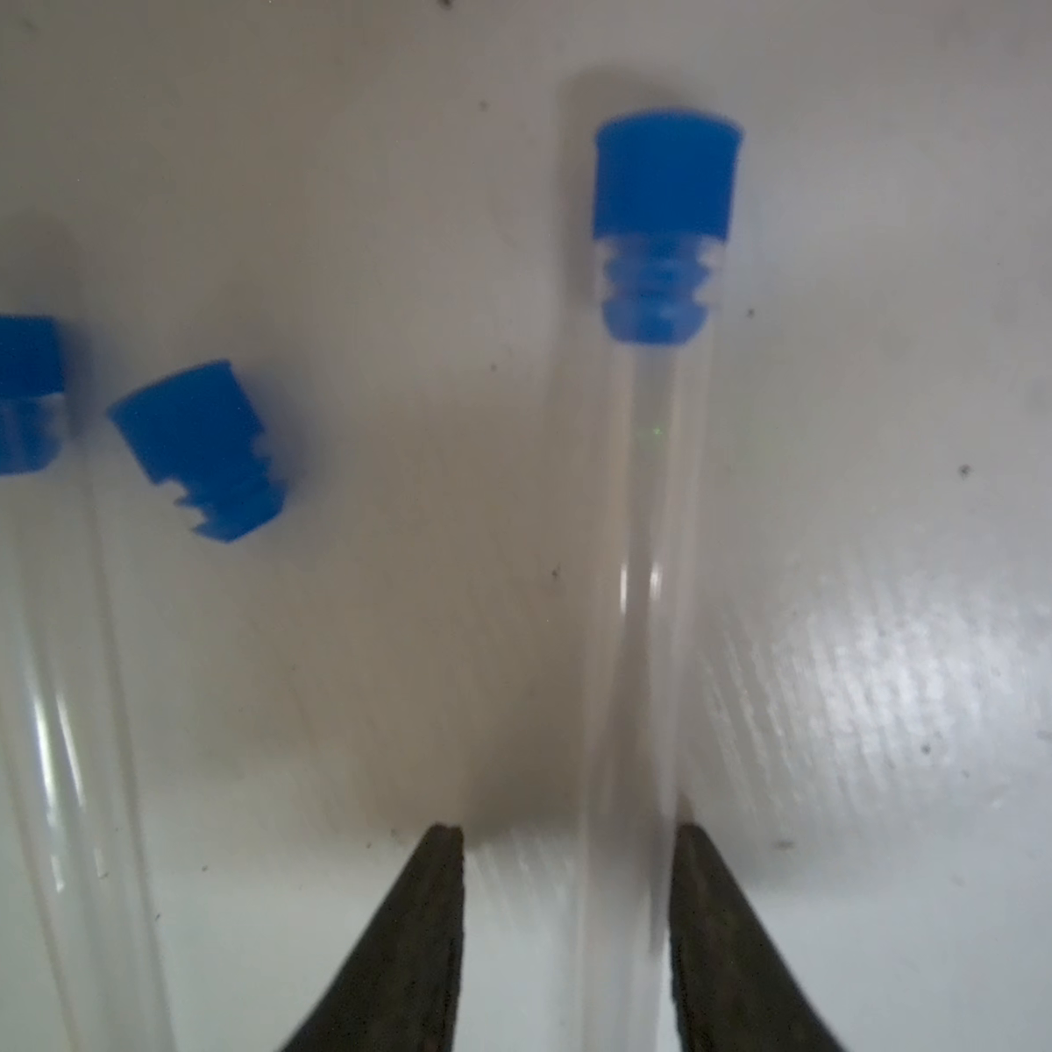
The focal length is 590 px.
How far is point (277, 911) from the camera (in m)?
0.113
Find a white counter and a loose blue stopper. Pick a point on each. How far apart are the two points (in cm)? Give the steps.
White counter: pixel (1047, 273), depth ≈ 6.8 cm
Loose blue stopper: pixel (195, 447), depth ≈ 7.7 cm
Difference across the image ≈ 10.6 cm
Depth difference = 7.7 − 6.8 = 0.9 cm
Total distance = √(difference across the image² + depth difference²) = √(10.6² + 0.9²) = 10.6 cm
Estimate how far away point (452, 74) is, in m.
0.073
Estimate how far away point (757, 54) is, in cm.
6.7
